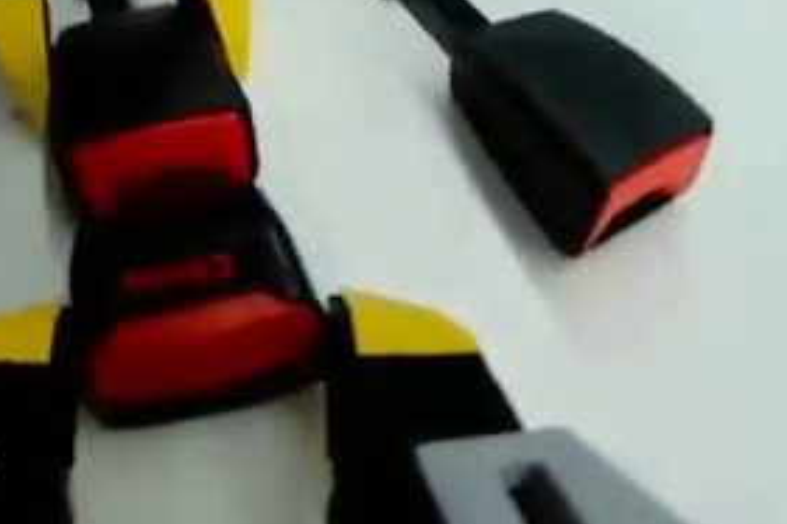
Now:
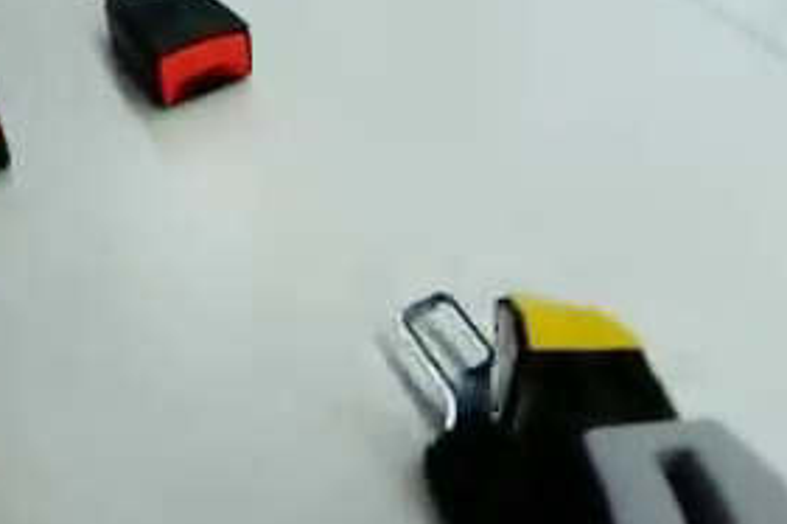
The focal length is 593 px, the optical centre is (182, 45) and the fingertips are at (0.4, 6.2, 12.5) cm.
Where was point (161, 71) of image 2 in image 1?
[606, 200]
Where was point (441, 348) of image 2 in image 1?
out of view
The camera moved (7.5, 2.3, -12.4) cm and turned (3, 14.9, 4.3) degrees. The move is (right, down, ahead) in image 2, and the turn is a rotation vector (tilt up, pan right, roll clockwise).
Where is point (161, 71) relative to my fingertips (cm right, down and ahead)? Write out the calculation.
Match in image 1: (606, 200)
Lens distortion: too large to triangulate
Depth by eye ≈ 24.9 cm
Right of the camera = (x - centre x) * depth / focal length = (161 - 182) * 24.9 / 593 = -0.9 cm
Down from the camera = (y - centre y) * depth / focal length = (71 - 45) * 24.9 / 593 = 1.1 cm
From the fingertips = (right, down, depth) - fingertips = (-0.9, 1.1, 24.9) - (0.4, 6.2, 12.5) = (-1.3, -5.1, 12.4) cm
Between the fingers? no
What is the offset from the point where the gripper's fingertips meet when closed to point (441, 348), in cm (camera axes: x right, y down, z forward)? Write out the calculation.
Match in image 1: out of view, so can't triangulate
Depth by eye ≈ 15.0 cm
Right of the camera ≈ 7.8 cm
Down from the camera ≈ 9.2 cm
From the fingertips = (right, down, depth) - fingertips = (7.8, 9.2, 15.0) - (0.4, 6.2, 12.5) = (7.4, 3.0, 2.5) cm
Between the fingers? no
